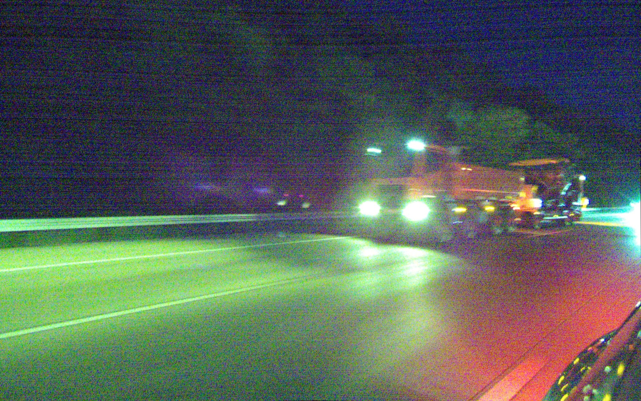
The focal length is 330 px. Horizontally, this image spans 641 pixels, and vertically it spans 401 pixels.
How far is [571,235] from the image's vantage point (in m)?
13.5

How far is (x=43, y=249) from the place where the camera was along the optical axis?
8.70m

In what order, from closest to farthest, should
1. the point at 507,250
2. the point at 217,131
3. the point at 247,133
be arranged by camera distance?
1. the point at 507,250
2. the point at 217,131
3. the point at 247,133

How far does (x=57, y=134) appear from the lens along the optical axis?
44.4 feet

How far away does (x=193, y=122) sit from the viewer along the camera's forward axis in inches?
754

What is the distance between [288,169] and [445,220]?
11.5 metres

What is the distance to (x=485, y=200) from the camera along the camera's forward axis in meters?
13.5

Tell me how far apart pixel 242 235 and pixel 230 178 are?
20.6ft

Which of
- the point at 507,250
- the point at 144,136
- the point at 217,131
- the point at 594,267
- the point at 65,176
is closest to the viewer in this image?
the point at 594,267

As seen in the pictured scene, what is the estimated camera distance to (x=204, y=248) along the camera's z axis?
30.3ft

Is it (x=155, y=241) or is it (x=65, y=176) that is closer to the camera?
(x=155, y=241)

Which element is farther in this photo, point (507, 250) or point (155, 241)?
point (155, 241)

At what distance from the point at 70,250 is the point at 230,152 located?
11690 millimetres

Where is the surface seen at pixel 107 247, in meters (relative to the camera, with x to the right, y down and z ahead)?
(-5.78, 1.34, 9.16)

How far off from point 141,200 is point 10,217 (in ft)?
14.1

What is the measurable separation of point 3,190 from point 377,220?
41.9 feet

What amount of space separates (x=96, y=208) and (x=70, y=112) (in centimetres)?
615

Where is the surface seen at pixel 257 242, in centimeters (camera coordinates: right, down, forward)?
(-183, 139, 1043)

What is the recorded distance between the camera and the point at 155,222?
37.8 ft

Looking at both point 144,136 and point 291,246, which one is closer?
point 291,246

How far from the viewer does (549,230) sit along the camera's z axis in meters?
15.7

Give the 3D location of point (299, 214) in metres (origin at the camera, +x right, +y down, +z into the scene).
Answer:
(-0.79, 0.80, 15.56)

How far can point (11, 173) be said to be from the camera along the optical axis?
429 inches
